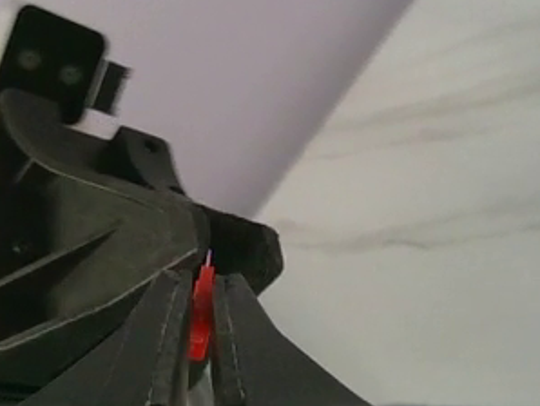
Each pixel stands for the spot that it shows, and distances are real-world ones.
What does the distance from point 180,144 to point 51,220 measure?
56.5cm

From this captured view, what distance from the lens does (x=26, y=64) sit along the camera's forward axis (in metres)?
0.27

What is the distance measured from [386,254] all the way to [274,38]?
11.67 inches

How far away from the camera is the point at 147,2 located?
0.69m

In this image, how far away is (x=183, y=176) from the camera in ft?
2.51

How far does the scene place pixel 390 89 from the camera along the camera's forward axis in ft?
2.25

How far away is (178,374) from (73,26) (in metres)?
0.22

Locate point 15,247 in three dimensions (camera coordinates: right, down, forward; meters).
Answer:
(-0.071, 0.012, 0.193)

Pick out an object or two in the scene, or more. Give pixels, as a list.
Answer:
- small red fuse [202, 318]

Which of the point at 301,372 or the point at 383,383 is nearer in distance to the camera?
the point at 301,372

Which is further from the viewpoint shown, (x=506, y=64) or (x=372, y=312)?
(x=506, y=64)

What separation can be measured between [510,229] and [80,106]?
296 millimetres

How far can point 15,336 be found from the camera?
17.5 centimetres

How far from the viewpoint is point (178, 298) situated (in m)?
0.12

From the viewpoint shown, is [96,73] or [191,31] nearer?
[96,73]

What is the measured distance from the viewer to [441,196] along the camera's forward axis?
1.762ft

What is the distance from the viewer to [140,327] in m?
0.11

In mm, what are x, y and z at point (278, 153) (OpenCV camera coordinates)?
(8, -55, 786)
